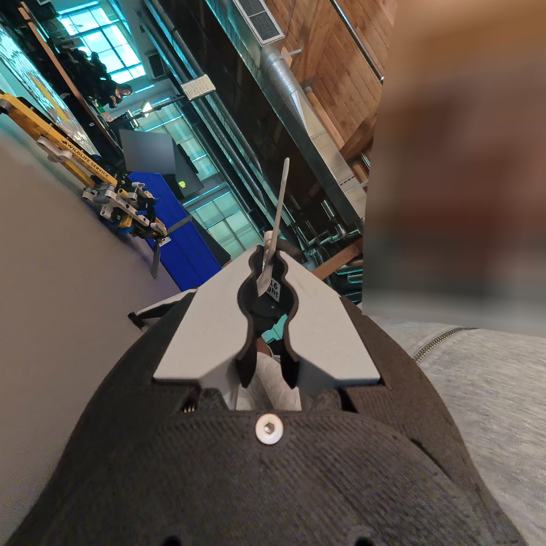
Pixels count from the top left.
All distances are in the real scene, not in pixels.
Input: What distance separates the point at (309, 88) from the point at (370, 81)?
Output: roughly 1.08 m
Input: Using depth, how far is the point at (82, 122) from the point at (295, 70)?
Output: roughly 2.56 m
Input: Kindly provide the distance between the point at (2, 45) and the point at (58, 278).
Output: roughly 0.53 m
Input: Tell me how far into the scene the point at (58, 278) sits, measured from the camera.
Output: roughly 0.14 m
